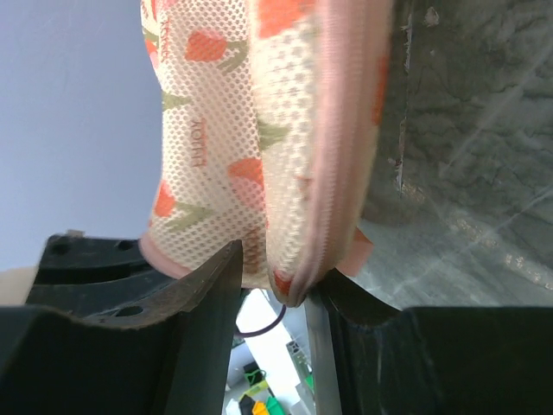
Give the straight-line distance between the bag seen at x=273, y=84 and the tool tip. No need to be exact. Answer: ~8 cm
